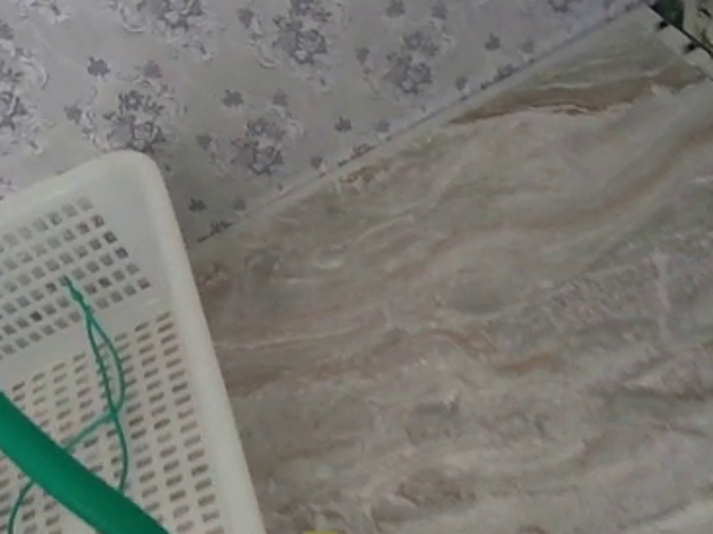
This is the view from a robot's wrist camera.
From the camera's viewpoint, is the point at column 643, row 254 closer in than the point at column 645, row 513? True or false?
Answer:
False
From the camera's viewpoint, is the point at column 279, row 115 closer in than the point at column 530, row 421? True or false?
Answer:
False
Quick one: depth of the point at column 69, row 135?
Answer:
Approximately 0.446m
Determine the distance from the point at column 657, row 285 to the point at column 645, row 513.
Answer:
Approximately 0.122m
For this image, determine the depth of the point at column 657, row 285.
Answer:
Approximately 0.416m
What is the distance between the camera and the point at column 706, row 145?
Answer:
Approximately 0.456m
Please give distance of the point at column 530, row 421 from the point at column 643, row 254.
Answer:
Approximately 0.115m
